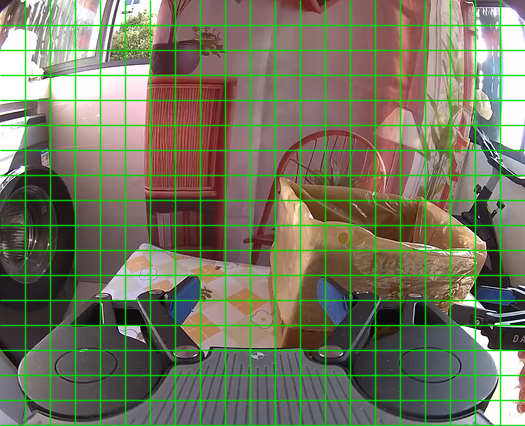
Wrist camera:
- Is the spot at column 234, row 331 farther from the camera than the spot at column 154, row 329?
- yes
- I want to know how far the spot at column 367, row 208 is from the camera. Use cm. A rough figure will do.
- 41 centimeters
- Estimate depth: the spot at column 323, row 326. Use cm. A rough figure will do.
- 27 centimeters
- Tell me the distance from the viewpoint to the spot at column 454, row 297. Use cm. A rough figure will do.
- 26 centimeters
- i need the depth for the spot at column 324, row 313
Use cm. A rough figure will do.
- 26 centimeters
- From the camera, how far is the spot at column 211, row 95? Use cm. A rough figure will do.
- 50 centimeters
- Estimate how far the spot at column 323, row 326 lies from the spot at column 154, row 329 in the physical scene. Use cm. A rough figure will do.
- 24 centimeters
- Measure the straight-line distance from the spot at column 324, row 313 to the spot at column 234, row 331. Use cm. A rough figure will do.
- 17 centimeters
